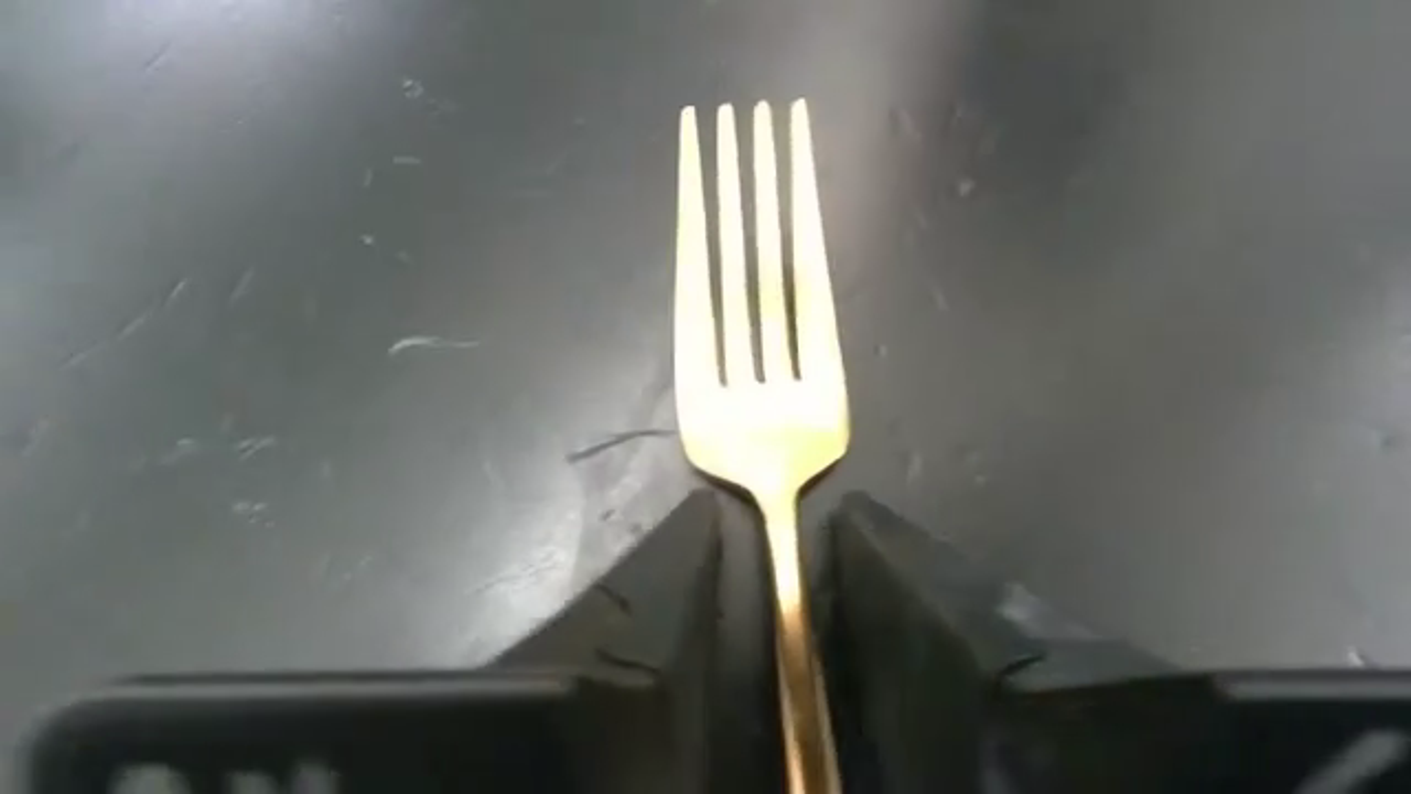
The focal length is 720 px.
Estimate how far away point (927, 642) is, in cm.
7.0
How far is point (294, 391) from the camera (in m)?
0.09
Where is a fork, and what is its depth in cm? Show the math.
Pixel: (761, 422)
Edges: (688, 457), (846, 441)
Span in pixels = √((846 - 688)² + (457 - 441)²) = 159 px
True span ≈ 2.0 cm
Depth = focal length × true span / span in pixels = 720 × 2.0 / 159 = 9.1 cm
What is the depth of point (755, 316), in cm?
9.7
